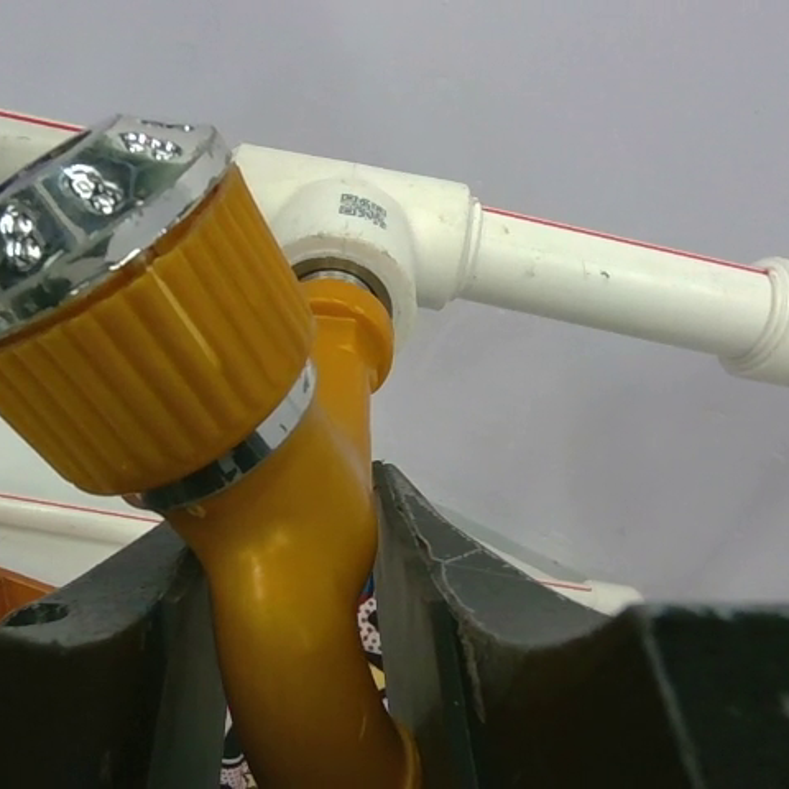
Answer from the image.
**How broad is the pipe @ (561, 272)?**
That'd be about 2.3 centimeters.

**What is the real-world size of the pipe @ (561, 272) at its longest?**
I'd say 7.9 centimeters.

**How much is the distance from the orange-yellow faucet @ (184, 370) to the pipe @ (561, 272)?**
Around 13.9 centimeters, point to point.

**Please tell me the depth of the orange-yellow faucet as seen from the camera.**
Depth: 7.3 centimeters.

